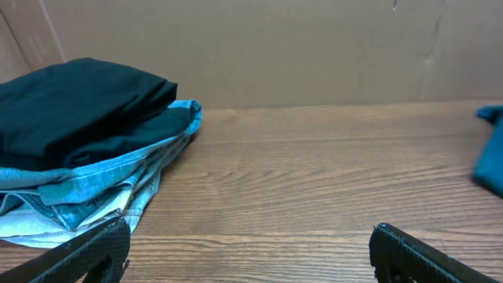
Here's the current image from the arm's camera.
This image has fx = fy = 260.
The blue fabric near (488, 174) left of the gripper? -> No.
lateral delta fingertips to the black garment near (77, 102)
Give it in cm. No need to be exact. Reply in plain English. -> Probably 21 centimetres to the left.
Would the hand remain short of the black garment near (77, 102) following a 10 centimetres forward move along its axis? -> Yes.
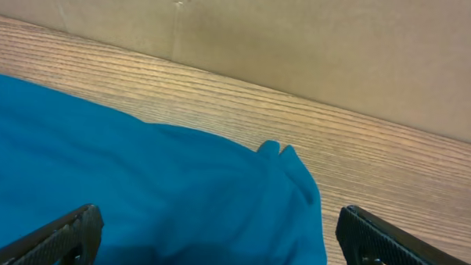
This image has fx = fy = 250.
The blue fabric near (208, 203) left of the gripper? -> Yes.
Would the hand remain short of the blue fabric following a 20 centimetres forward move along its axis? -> No.
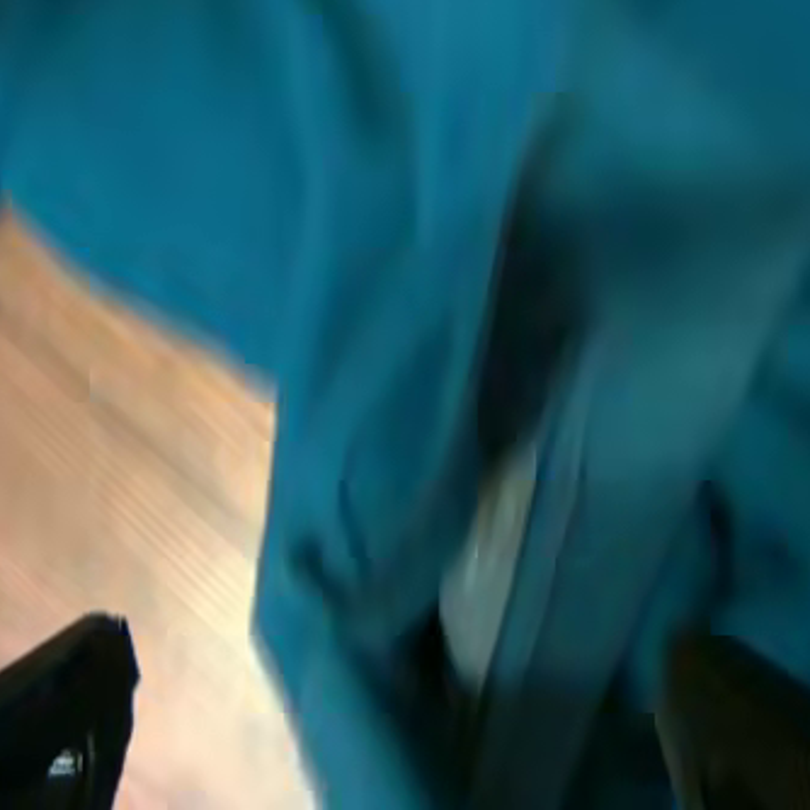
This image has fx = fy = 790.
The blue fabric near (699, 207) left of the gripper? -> No.
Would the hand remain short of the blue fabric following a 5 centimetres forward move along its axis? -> Yes.
